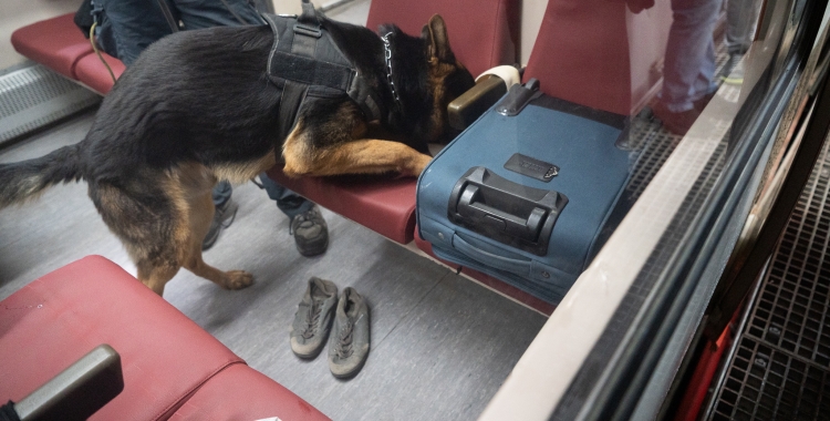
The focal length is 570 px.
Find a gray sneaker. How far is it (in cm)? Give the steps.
Position in the image: (349, 336)
Edge pixels: (344, 378), (353, 288)
Apparent size = sqrt((353 - 344)**2 + (378 - 288)**2) = 90 px
Actual size ~ 24.1 cm
Depth = focal length * actual size / apparent size = 570 * 24.1 / 90 = 152.6 cm
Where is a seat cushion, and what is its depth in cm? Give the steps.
Position in the image: (362, 199)
Edge pixels: (268, 174), (414, 215)
Apparent size = sqrt((414 - 268)**2 + (215 - 174)**2) = 152 px
Actual size ~ 38.0 cm
Depth = focal length * actual size / apparent size = 570 * 38.0 / 152 = 142.5 cm
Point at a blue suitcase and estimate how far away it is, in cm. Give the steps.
Position in the image: (527, 191)
Edge pixels: (438, 255), (626, 117)
Apparent size = sqrt((626 - 438)**2 + (255 - 117)**2) = 233 px
Actual size ~ 46.7 cm
Depth = focal length * actual size / apparent size = 570 * 46.7 / 233 = 114.2 cm
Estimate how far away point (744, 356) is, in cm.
110.2
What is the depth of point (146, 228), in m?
1.398
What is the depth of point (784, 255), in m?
1.244
